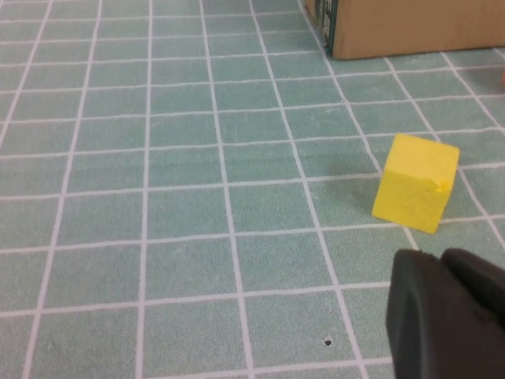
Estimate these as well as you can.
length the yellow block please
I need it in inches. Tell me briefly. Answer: I'd put the yellow block at 1.9 in.
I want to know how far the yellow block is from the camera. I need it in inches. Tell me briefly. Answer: About 11.0 in.
